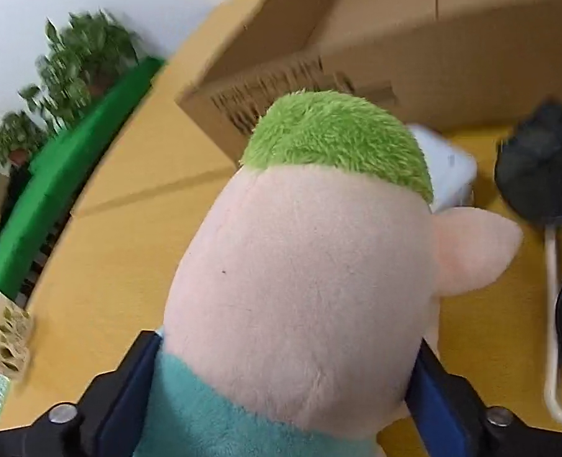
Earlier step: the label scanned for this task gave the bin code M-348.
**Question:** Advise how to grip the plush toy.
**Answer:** Squeeze gently around its soft body

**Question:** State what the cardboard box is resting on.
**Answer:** The cardboard box is on the yellowish tabletop.

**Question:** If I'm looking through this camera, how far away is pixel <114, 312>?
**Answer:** Looks like 0.345 m.

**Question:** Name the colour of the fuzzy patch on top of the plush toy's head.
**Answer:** Green

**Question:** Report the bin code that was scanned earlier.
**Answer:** M-348

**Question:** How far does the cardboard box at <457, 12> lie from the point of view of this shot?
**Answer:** Around 0.157 m.

